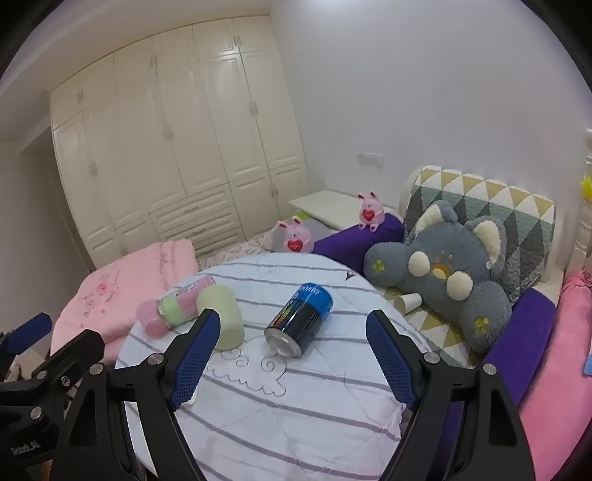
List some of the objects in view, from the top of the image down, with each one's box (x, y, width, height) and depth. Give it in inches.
- white wardrobe: [50, 16, 258, 251], 64.9 in
- pink pig plush toy: [358, 191, 27, 41], 35.6 in
- gray plush toy: [364, 201, 147, 152], 23.3 in
- purple cushion: [313, 213, 91, 62], 34.7 in
- pink pig plush toy: [276, 216, 38, 37], 31.9 in
- pink blanket: [50, 239, 148, 125], 33.6 in
- pink and green bottle: [136, 275, 79, 64], 15.2 in
- blue and black can: [264, 283, 69, 75], 11.6 in
- white paper cup: [394, 293, 29, 22], 28.3 in

